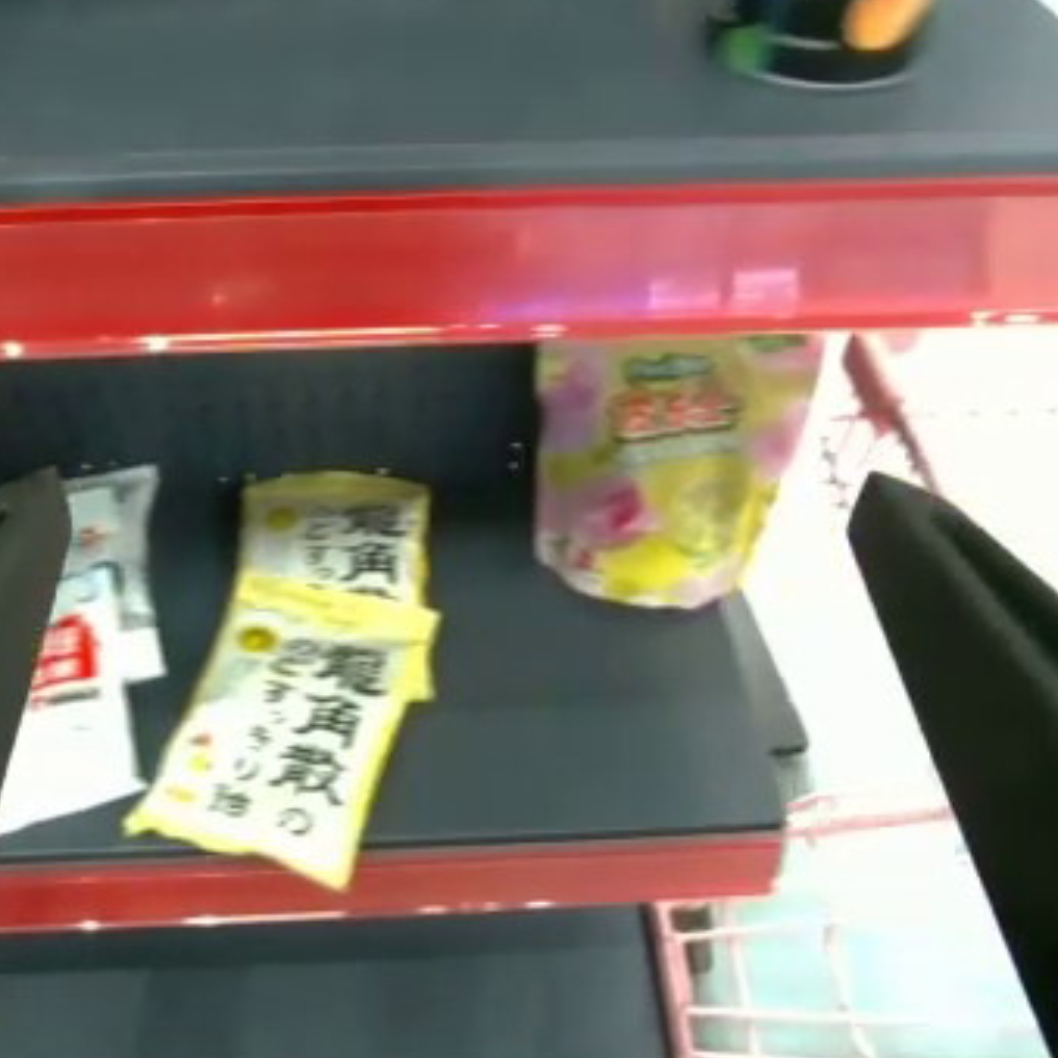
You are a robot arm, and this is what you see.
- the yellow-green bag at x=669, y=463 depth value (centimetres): 64
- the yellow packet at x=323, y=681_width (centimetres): 12
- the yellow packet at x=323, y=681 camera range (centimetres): 63
